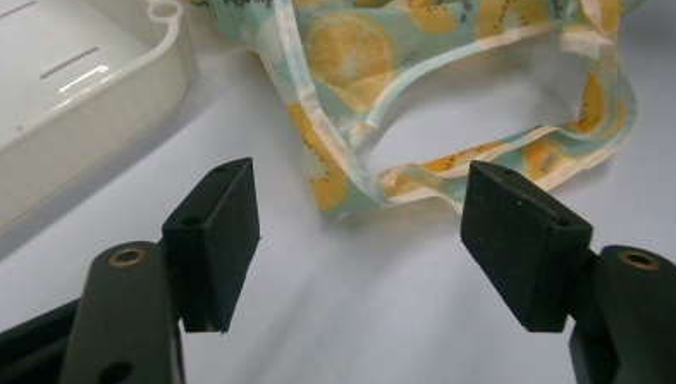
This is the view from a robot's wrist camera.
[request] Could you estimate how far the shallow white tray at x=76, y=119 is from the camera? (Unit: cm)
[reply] 15.6 centimetres
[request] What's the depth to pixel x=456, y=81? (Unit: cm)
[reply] 23.1 centimetres
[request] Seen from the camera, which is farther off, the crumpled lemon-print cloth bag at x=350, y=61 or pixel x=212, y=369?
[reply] the crumpled lemon-print cloth bag at x=350, y=61
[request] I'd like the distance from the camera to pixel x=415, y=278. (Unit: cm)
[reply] 16.3 centimetres
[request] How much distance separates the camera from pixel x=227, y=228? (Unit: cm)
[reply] 8.3 centimetres
